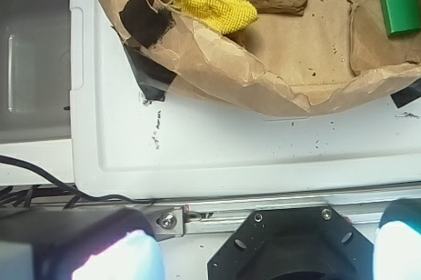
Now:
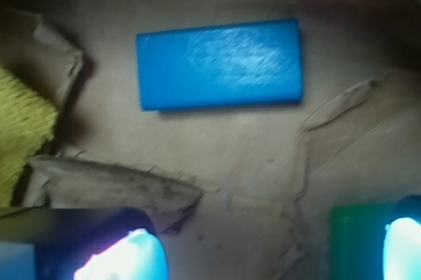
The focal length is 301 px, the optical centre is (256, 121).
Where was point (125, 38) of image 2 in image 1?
out of view
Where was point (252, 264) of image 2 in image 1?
[338, 20]
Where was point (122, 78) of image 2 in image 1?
out of view
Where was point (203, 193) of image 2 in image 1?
out of view
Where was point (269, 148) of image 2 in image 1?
out of view
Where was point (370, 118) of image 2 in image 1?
out of view
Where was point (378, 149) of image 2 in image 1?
out of view
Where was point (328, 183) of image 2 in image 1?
out of view
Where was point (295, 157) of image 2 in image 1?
out of view
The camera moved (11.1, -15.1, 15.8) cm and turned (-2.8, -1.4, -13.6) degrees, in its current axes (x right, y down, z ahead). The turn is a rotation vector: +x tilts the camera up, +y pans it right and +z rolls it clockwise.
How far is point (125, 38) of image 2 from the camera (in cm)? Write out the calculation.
Same point in image 1: out of view, so can't triangulate
Depth: about 12.7 cm
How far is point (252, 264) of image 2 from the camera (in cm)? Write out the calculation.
Same point in image 1: (338, 20)
Lens distortion: small
With the camera's turn undone = (338, 20) rotated by (2.8, 1.4, 13.6) degrees = (371, 26)
Shift in y = 26 - 264 = -238 px
Pixels from centre = 26 - 121 = -95 px
Depth = (focal length * move down - pixels from centre * move ahead) / shift = (301 * (-15.1) - (-95) * 15.8) / (-238) = (-4545.1 - (-1501)) / (-238) = -3044.1 / (-238) = 12.8 cm
